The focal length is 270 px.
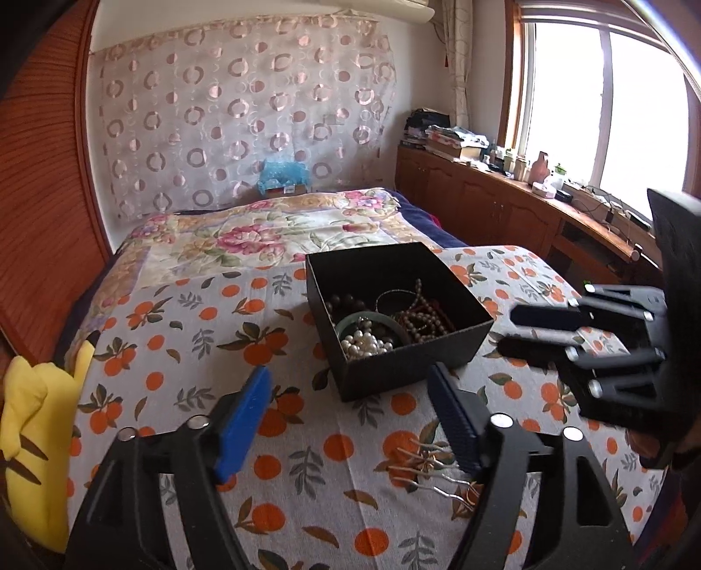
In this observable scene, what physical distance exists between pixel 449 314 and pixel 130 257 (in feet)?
3.73

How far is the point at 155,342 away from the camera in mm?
222

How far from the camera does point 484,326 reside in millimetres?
193

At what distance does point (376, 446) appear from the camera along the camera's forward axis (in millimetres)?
171

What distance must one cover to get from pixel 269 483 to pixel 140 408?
0.431ft

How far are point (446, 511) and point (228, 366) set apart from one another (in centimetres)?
20.8

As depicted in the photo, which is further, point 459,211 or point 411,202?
point 411,202

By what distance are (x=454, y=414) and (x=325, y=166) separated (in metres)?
2.14

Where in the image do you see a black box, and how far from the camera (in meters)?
(396, 314), 0.258 meters

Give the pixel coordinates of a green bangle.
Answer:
(372, 318)

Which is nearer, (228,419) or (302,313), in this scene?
(228,419)

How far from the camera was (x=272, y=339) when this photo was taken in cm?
24.1

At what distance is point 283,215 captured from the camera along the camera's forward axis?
119.4cm

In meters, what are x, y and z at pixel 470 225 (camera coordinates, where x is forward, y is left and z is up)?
(1.559, -0.768, 0.468)

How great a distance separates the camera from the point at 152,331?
9.10 inches

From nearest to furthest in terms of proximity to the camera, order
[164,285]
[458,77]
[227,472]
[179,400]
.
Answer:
1. [227,472]
2. [179,400]
3. [164,285]
4. [458,77]

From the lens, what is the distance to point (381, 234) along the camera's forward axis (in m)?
1.07

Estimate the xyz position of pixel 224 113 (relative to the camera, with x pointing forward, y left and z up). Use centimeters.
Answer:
(139.0, 86.9, 127.9)

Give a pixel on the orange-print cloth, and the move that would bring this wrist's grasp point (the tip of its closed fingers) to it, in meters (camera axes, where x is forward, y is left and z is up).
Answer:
(175, 333), offset (0.103, 0.179, -0.001)

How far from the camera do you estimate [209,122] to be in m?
1.39
